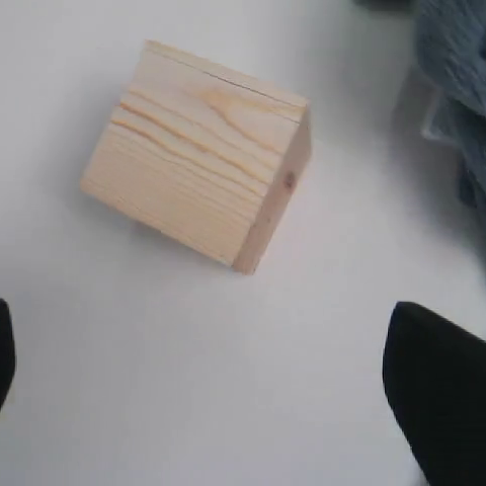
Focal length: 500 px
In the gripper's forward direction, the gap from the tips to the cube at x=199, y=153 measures 11 centimeters.
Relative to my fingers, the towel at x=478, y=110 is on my right.
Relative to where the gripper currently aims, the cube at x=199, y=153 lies 0 centimeters to the right and 3 centimeters up.
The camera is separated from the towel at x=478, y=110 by 20 centimeters.
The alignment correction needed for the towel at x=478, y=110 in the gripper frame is 11 centimeters to the right and 5 centimeters up.
